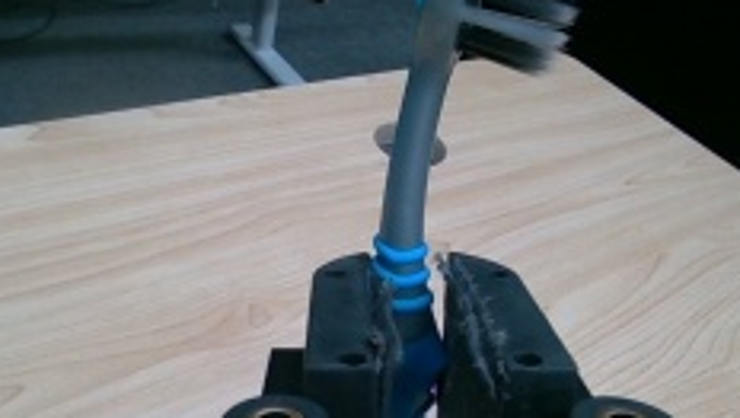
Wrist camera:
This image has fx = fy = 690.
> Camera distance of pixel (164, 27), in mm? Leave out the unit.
1896
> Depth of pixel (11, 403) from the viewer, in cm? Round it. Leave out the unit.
25
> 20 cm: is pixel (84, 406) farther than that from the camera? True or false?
true
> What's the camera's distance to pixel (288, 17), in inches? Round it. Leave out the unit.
84
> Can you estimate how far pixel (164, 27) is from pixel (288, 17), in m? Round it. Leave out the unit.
0.39
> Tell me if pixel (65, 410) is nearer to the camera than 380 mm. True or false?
true
